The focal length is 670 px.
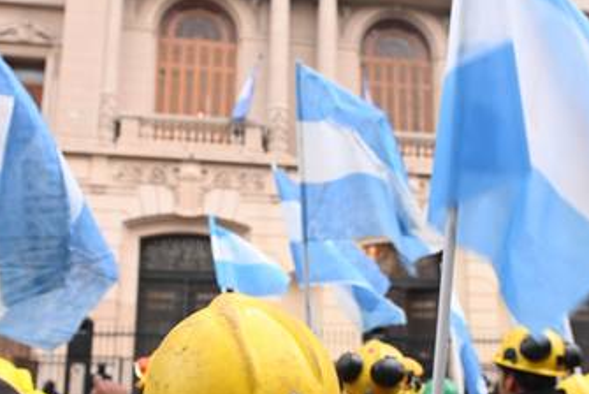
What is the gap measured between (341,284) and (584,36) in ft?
13.2

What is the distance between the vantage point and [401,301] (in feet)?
52.5

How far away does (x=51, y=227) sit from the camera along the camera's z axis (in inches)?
169

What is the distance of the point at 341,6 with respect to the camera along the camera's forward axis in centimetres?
1793

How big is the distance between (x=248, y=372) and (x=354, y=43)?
17.0m

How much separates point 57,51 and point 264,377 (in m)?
17.9

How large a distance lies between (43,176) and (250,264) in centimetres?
271

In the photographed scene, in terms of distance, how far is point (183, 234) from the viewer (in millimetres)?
15161

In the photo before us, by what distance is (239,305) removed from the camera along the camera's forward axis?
4.51ft

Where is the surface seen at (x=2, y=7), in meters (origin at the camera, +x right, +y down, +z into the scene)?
(-7.37, -4.74, 17.89)

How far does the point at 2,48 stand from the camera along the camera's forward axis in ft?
57.7

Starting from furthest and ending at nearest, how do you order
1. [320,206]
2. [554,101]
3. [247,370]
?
1. [320,206]
2. [554,101]
3. [247,370]

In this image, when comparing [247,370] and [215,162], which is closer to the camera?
[247,370]

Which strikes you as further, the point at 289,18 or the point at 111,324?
the point at 289,18

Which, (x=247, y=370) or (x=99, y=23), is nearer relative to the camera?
(x=247, y=370)

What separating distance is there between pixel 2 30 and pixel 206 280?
845 centimetres

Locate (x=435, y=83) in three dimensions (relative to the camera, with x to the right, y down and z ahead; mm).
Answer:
(3696, -2943, 17647)

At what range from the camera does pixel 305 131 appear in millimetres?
5636

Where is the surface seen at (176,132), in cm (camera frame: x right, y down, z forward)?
(-269, -144, 1572)

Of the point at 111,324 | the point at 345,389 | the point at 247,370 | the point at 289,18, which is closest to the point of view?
the point at 247,370

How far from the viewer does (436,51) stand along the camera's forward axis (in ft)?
58.0

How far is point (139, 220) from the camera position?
14.8m

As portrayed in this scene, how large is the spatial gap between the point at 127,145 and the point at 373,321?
33.0 feet
